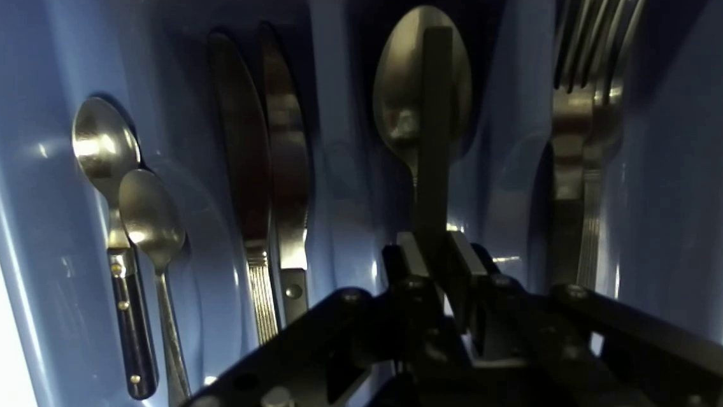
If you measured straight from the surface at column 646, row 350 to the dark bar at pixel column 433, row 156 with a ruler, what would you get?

approximately 89 millimeters

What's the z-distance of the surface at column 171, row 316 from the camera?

approximately 213 millimeters

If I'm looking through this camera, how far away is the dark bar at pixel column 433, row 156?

approximately 164 millimeters

